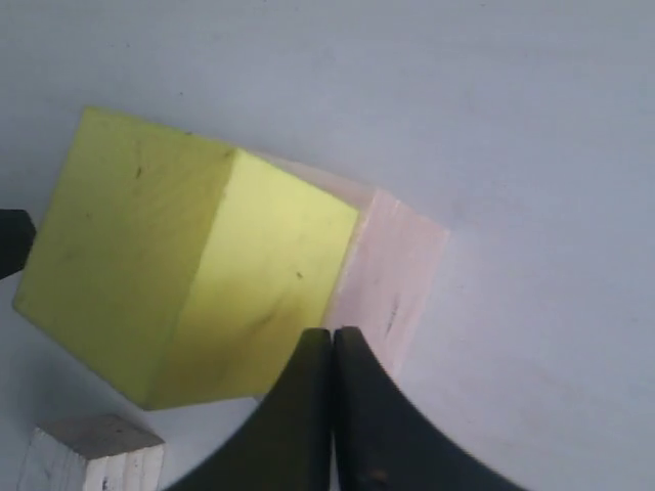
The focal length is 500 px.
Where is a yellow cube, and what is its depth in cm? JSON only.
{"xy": [185, 260], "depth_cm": 11.6}
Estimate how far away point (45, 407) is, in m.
0.347
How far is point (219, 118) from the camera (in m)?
0.312
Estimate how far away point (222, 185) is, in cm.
11.5
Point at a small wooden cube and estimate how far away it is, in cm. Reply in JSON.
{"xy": [92, 454], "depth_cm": 25.0}
